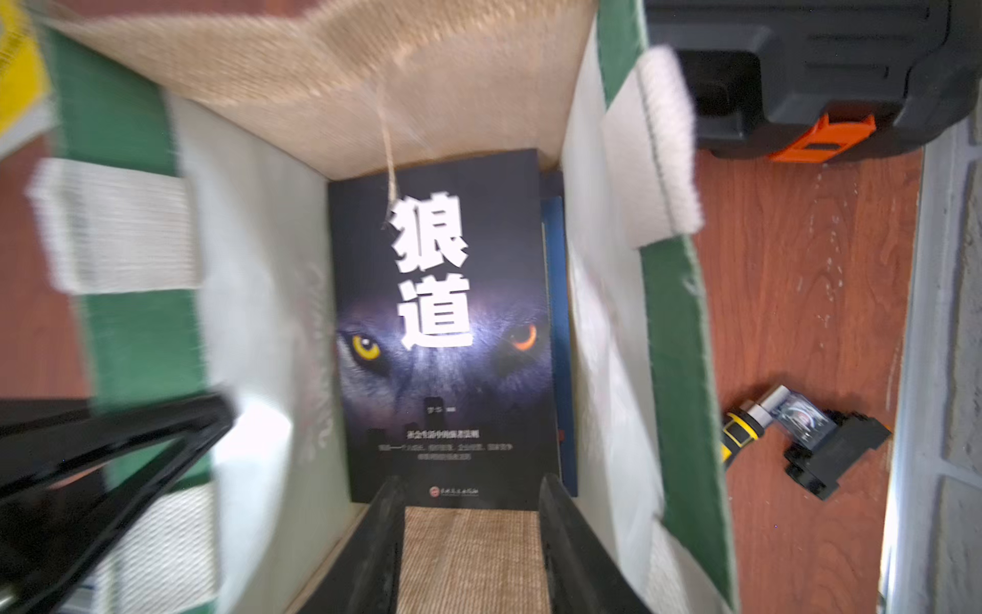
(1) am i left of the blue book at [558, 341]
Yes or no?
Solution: Yes
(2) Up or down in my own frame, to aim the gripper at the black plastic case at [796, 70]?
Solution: Up
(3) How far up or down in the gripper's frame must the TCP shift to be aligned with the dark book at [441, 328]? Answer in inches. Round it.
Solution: 1 in down
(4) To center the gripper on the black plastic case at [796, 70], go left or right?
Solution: Right
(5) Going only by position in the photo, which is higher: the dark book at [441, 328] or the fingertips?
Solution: The dark book at [441, 328]
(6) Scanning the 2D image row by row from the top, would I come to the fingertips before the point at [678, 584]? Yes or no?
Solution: Yes
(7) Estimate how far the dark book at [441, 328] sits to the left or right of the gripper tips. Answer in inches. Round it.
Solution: 1 in left
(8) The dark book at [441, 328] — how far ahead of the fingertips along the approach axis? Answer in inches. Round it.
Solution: 5 in
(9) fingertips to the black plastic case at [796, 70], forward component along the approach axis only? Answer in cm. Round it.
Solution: 19 cm
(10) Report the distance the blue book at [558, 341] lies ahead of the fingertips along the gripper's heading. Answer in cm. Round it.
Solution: 13 cm
